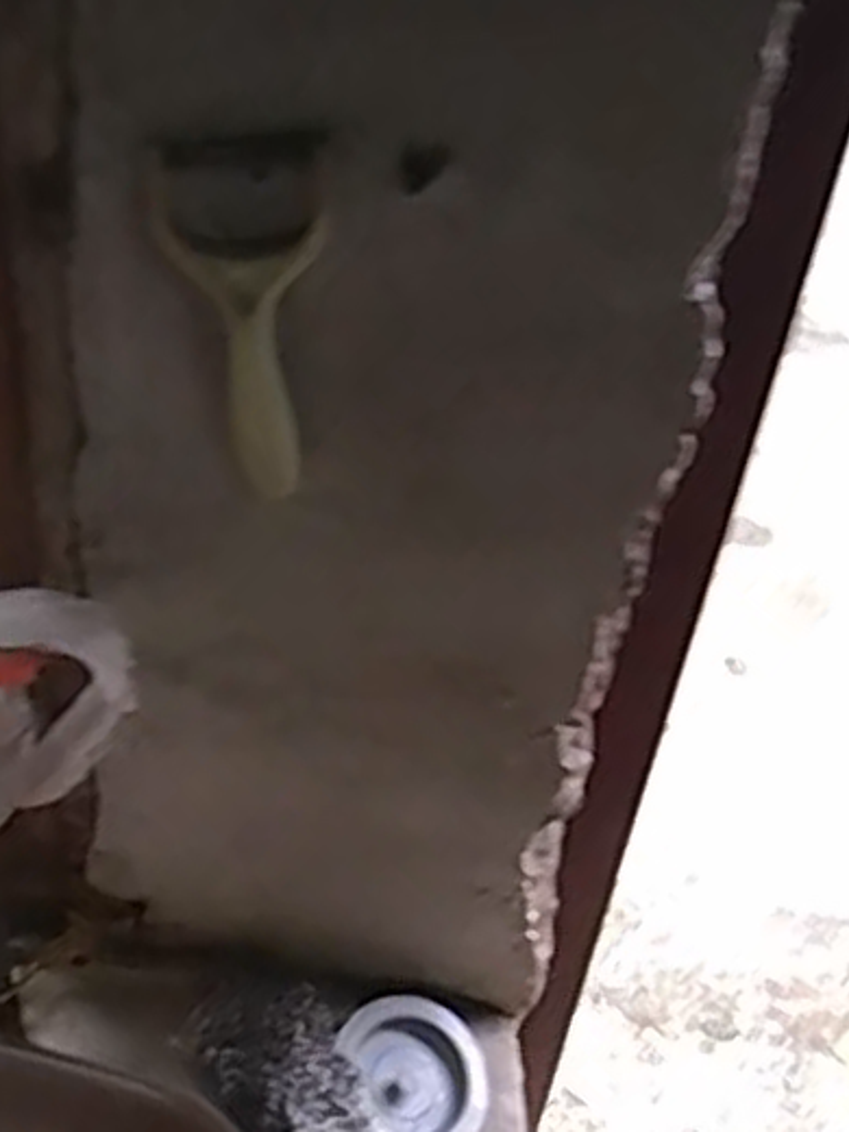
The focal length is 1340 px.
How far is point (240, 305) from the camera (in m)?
0.465
